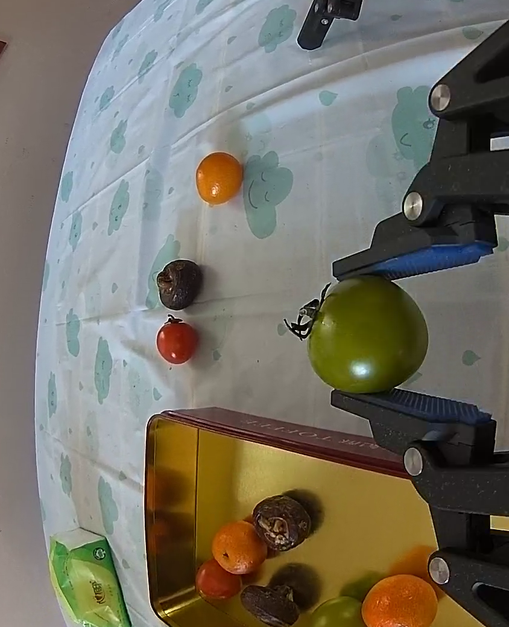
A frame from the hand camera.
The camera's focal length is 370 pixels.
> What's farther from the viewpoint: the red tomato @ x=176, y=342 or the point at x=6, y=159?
point at x=6, y=159
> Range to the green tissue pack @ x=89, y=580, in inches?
12
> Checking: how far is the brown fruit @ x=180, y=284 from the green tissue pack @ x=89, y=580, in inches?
14
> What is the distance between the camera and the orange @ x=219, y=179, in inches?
10
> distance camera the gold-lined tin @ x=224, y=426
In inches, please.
8
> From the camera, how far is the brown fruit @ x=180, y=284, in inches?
11
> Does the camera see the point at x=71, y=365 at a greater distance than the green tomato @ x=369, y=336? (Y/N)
Y
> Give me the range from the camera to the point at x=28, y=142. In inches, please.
28
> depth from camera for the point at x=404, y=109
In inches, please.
7
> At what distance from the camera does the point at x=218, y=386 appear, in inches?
10
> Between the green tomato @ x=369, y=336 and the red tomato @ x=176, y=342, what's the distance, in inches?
8
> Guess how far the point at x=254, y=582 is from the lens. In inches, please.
8
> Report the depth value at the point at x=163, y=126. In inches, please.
14
